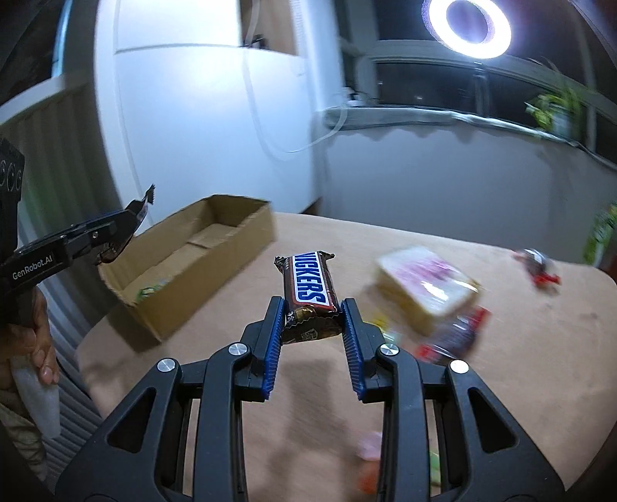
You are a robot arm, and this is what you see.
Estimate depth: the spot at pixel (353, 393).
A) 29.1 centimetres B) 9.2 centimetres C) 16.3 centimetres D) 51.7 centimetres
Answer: C
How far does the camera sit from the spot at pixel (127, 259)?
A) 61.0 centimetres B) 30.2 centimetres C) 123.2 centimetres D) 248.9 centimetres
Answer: B
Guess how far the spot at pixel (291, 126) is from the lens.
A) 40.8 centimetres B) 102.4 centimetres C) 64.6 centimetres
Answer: C
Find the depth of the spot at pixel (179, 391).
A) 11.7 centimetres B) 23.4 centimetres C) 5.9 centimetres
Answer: C
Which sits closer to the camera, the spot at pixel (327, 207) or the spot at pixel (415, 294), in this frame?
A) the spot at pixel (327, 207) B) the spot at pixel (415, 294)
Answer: B
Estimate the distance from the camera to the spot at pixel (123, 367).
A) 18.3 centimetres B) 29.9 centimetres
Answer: A
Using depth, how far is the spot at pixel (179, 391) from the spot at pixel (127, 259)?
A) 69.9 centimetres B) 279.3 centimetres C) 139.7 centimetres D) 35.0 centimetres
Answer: D
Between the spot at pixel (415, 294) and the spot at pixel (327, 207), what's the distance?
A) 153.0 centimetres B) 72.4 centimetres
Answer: B
